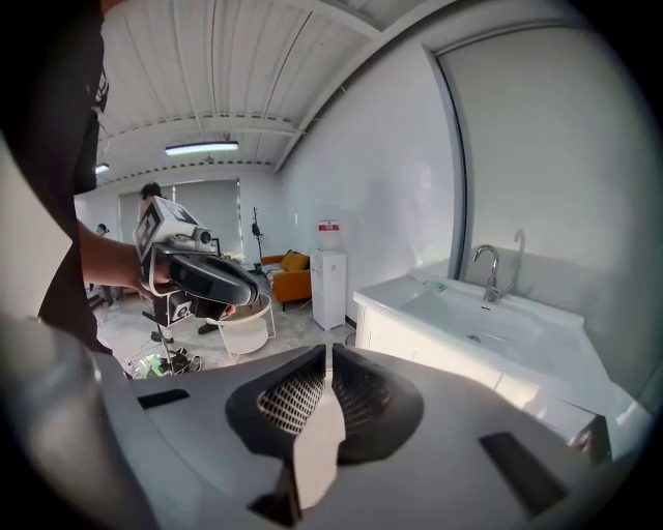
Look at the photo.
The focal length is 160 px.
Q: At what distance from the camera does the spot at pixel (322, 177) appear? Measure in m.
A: 1.81
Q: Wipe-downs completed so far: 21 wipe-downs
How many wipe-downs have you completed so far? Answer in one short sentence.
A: I have completed 21 wipe-downs so far.
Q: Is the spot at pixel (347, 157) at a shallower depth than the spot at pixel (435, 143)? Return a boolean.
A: False
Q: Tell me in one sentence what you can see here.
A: Your gripper is in a bright white room with a sink and curved tap on the right, an orange sofa and a white water dispenser further back, and a person on the left holding a device.
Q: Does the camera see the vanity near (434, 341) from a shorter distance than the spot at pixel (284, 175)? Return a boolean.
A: True
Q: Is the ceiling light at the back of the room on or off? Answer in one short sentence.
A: The ceiling light is on.
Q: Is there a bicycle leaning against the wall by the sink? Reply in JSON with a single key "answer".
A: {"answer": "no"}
